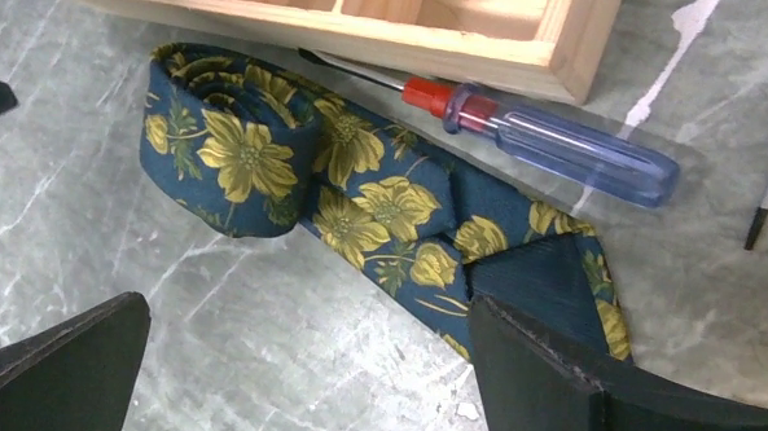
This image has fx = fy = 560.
Measured from the fingertips, the light wooden divided box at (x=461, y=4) is 15 centimeters away.
